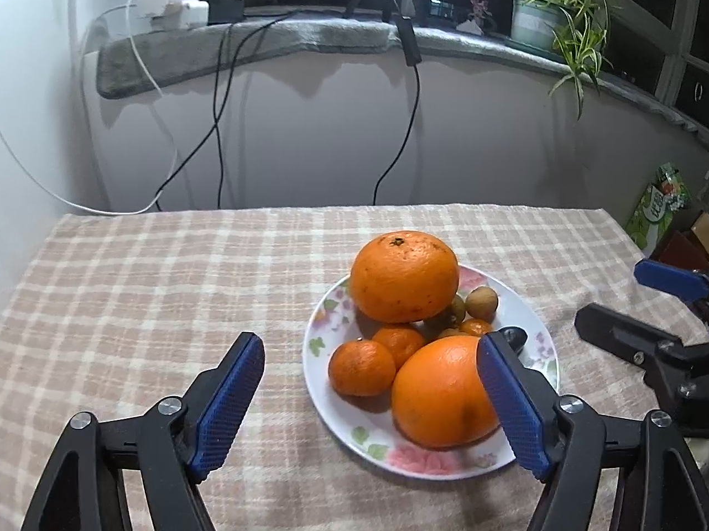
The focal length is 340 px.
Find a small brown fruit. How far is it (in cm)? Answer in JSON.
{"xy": [483, 301], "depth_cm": 24.5}
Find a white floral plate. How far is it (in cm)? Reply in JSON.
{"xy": [360, 424], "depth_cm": 17.9}
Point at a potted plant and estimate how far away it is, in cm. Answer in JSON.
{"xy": [559, 17], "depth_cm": 41.7}
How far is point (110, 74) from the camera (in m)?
0.323
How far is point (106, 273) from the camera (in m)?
0.264
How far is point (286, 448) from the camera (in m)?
0.180
